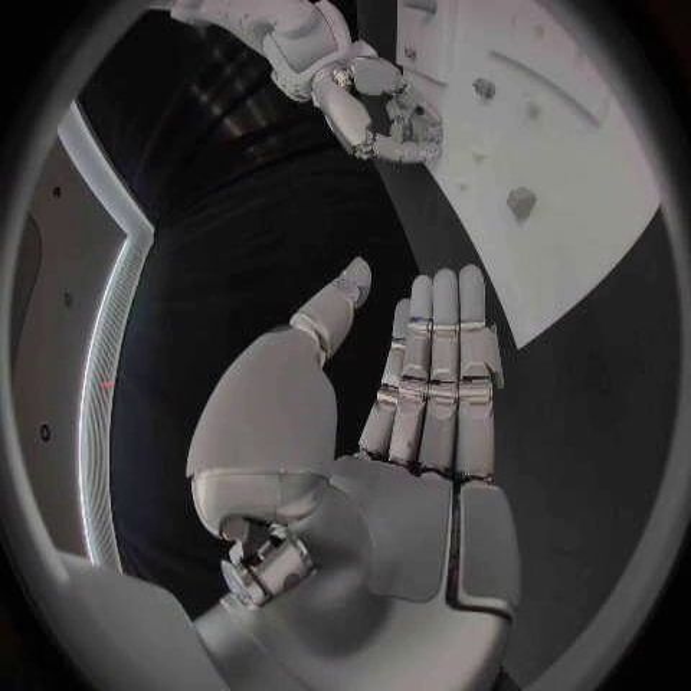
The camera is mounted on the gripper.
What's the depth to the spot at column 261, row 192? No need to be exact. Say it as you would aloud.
one thousand sixty-five millimetres
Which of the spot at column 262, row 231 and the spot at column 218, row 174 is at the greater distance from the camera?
the spot at column 218, row 174
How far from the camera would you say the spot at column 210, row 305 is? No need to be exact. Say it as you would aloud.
seven hundred seventy-one millimetres
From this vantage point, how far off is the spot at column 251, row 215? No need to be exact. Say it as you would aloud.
nine hundred eighty-seven millimetres
